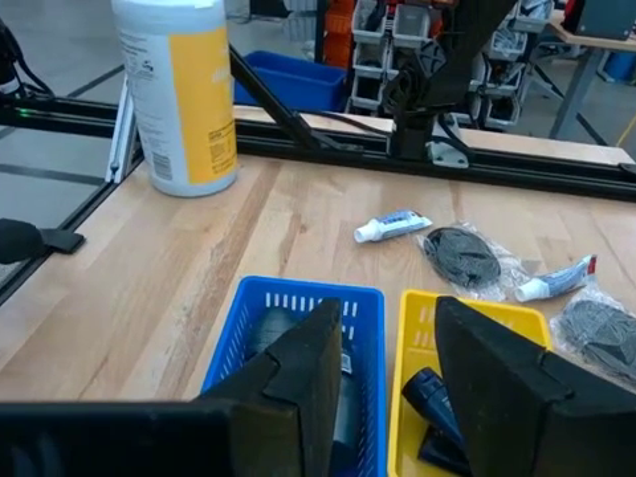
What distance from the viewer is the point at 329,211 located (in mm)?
519

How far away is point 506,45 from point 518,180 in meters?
1.621

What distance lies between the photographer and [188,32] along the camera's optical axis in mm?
418

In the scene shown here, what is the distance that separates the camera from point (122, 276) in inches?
16.51

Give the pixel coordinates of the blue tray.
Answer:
[304,300]

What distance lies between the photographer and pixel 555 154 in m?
0.659

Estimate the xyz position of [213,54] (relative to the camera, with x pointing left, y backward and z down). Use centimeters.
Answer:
(10.6, -44.7, -18.8)

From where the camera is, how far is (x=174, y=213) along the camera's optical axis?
19.74 inches

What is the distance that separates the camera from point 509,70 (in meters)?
1.946

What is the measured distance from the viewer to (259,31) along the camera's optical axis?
3.956 m

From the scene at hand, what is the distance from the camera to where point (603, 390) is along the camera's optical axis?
0.058m

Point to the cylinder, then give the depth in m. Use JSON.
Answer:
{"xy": [179, 92], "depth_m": 0.446}

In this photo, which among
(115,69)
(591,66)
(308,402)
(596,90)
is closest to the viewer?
(308,402)

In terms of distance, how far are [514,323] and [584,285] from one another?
0.523 ft

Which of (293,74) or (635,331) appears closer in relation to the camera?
(635,331)

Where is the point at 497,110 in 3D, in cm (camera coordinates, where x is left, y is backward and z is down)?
(-91.6, -213.2, -65.2)

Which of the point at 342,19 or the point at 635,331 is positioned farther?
the point at 342,19

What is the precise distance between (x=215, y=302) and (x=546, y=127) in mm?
3022

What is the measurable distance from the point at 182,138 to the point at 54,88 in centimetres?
291.2
